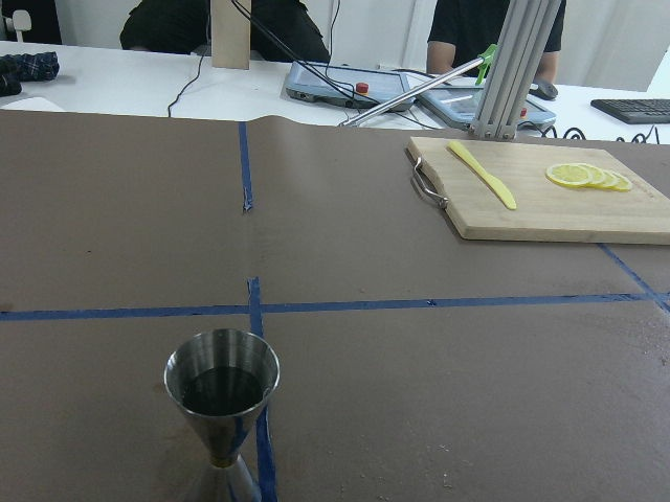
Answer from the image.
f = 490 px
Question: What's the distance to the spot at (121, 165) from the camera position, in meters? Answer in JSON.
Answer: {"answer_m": 0.567}

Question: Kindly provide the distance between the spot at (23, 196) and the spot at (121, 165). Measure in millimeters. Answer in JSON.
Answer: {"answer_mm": 110}

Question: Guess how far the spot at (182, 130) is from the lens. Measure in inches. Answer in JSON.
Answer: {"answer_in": 26.2}

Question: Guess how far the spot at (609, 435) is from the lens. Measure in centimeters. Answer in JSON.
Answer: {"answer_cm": 34.7}

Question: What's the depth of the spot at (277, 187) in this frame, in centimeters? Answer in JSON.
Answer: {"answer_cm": 57.3}

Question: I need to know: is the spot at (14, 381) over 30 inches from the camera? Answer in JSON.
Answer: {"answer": false}

